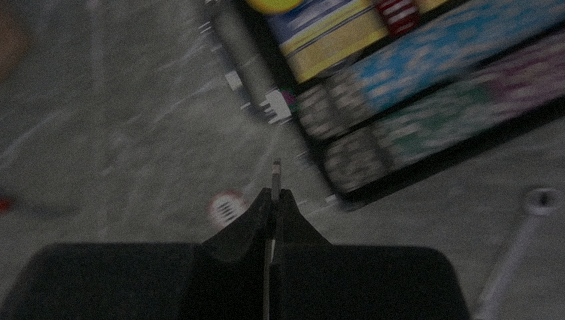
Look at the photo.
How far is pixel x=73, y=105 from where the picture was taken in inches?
11.5 inches

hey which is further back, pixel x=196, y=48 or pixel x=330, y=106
Pixel x=196, y=48

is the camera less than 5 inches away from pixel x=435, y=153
Nope

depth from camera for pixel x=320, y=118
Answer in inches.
8.0 inches

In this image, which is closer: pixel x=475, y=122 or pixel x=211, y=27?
Pixel x=475, y=122

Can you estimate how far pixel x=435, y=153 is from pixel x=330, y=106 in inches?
3.2 inches

